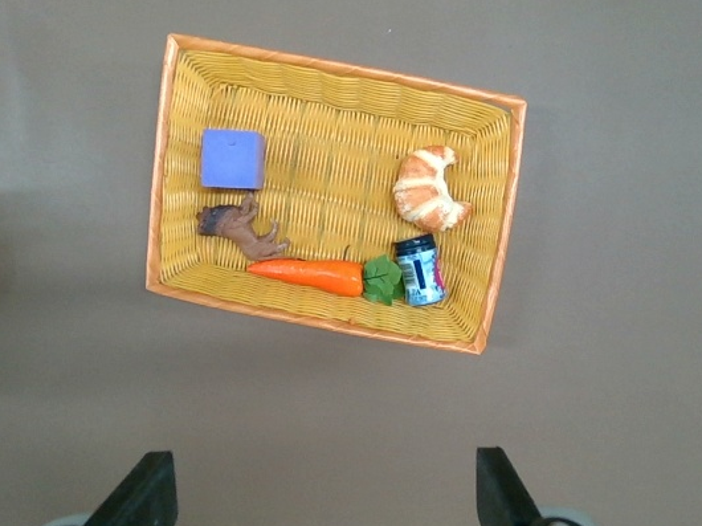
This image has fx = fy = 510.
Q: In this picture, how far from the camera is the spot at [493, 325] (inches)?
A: 25.0 inches.
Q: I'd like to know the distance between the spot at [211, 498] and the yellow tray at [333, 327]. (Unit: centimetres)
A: 30.0 centimetres.
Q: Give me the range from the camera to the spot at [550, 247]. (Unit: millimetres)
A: 623 millimetres.
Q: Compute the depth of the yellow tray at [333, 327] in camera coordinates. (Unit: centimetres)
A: 58.7 centimetres.
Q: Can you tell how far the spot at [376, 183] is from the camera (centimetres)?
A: 62.2 centimetres.
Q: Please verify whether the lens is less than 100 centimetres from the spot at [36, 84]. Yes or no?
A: Yes.
